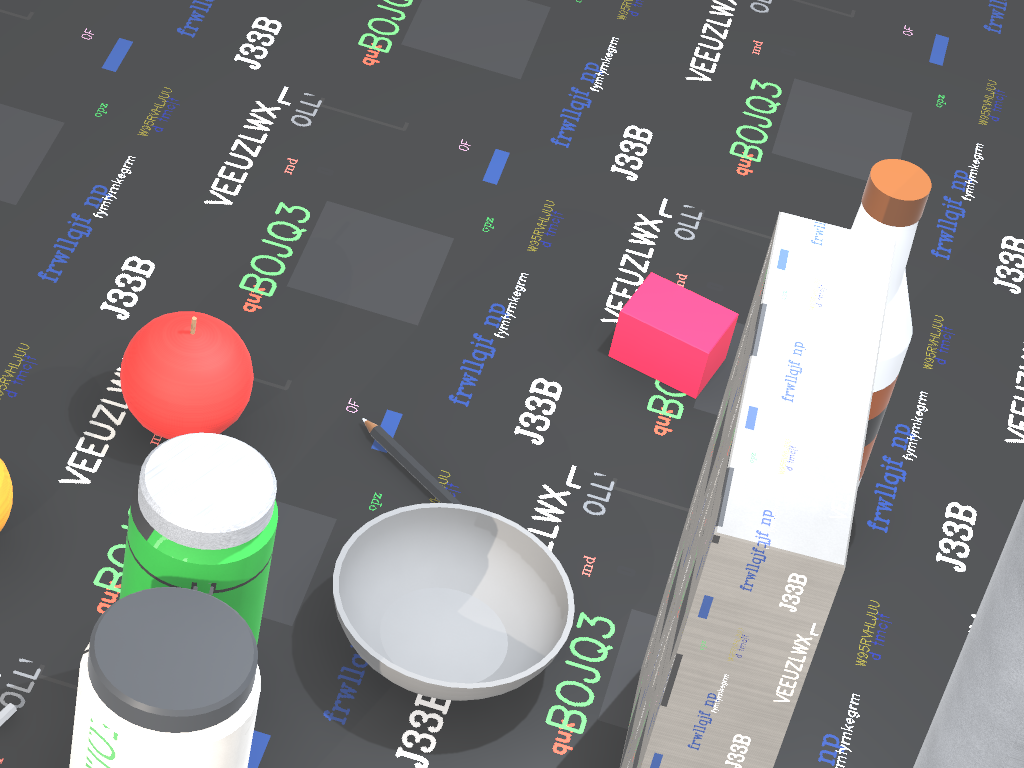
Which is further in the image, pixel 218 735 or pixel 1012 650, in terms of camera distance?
pixel 218 735

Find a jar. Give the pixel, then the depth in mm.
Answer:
(167, 685), 1300 mm

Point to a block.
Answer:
[673, 335]

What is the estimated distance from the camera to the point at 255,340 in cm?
164.3

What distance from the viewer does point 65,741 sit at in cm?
143.2

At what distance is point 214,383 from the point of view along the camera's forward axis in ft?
5.059

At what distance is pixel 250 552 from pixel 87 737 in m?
0.108

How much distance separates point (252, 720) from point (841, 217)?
23.99 inches

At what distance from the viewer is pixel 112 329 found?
1.631 m

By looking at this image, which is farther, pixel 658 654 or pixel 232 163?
pixel 232 163

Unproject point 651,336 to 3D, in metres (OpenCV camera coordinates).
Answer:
(0.076, -0.026, 1.655)

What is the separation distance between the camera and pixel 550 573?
59.71 inches

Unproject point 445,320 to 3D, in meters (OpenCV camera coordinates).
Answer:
(-0.037, -0.035, 1.679)

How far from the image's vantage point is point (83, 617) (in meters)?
1.487

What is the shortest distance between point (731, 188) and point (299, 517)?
38.6 cm

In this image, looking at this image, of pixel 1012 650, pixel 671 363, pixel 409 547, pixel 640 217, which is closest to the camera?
pixel 1012 650

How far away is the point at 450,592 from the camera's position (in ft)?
5.028

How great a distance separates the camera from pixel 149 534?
1.350m

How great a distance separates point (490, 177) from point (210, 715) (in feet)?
1.809
